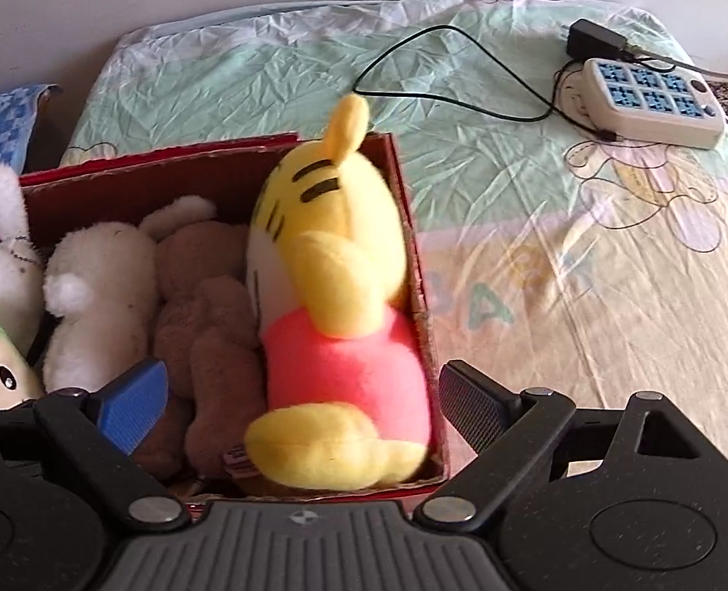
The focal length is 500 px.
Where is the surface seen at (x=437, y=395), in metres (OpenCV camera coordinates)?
(0.029, 0.039, 0.193)

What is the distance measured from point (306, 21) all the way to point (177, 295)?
411mm

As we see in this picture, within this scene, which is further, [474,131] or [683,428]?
[474,131]

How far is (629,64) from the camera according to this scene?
0.442m

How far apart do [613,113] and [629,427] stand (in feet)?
1.385

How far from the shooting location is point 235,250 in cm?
27.2

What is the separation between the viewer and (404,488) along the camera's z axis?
0.583ft

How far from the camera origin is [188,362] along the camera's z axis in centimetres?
24.0

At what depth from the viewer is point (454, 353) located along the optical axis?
337mm

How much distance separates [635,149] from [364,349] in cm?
38.7

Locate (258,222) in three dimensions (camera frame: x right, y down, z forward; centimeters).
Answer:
(-4.8, -3.3, 22.5)

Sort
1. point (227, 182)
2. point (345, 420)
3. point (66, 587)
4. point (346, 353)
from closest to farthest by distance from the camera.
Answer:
point (66, 587), point (345, 420), point (346, 353), point (227, 182)

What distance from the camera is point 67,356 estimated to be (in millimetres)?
206

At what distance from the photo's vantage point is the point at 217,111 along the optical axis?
453 mm

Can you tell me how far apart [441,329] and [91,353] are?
224 millimetres

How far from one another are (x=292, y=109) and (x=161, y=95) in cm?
15.0

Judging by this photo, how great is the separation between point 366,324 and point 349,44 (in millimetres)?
420

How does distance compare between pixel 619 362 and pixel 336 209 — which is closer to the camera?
pixel 336 209

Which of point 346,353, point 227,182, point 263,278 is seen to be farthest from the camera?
point 227,182

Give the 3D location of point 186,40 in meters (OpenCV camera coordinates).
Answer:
(-0.207, -0.301, 0.512)

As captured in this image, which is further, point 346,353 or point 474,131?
point 474,131

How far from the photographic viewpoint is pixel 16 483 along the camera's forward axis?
2.13 inches

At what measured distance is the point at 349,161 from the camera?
8.15 inches
